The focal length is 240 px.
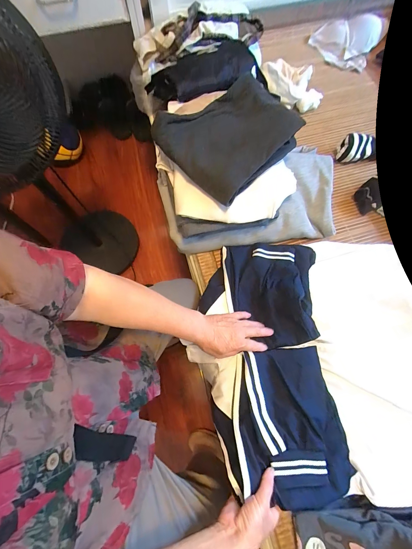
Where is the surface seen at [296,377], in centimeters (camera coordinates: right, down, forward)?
(18.1, 20.5, 48.8)

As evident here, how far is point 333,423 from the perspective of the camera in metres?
0.461

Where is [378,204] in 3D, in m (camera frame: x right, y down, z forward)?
(0.446, -0.181, 0.630)

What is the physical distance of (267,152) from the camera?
1.482ft

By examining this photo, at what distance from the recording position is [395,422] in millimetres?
471

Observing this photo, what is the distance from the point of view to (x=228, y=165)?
462 millimetres

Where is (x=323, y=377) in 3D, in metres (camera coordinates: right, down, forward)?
(0.238, 0.210, 0.496)

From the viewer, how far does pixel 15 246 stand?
214mm

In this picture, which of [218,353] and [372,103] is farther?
[372,103]

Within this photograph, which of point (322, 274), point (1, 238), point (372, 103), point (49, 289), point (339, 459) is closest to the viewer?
point (1, 238)

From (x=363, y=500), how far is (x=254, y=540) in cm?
23.8

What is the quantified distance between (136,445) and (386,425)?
46.9 cm

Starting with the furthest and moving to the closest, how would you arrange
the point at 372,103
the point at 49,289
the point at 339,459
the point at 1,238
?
1. the point at 372,103
2. the point at 339,459
3. the point at 49,289
4. the point at 1,238

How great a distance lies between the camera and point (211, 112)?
1.566 ft

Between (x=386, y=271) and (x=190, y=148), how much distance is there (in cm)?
52.3

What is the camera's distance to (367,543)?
15.18 inches

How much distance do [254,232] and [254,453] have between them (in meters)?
0.446

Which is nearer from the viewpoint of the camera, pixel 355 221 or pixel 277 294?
pixel 277 294

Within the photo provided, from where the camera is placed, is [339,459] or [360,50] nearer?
[339,459]

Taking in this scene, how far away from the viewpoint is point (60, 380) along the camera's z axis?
0.853 feet

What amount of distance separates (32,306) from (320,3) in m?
1.175

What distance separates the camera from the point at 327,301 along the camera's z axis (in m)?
0.555

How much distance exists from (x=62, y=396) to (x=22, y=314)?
0.097 m
